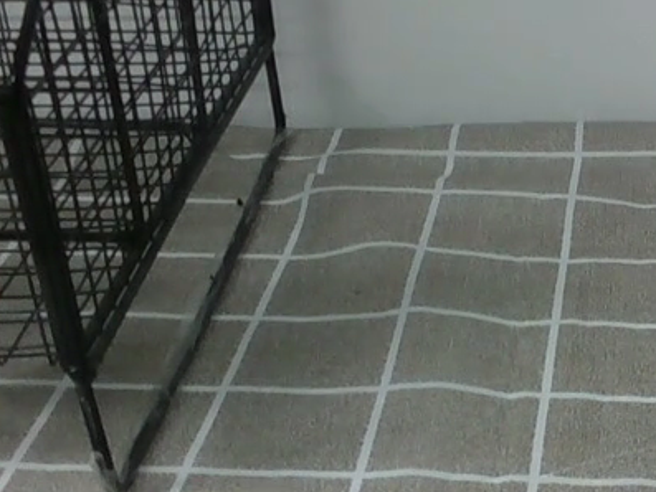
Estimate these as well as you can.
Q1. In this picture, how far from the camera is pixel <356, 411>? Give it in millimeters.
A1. 439

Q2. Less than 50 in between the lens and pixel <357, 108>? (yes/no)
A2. yes

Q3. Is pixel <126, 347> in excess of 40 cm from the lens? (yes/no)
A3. yes

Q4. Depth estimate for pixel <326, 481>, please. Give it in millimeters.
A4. 412

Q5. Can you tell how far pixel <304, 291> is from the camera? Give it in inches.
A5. 20

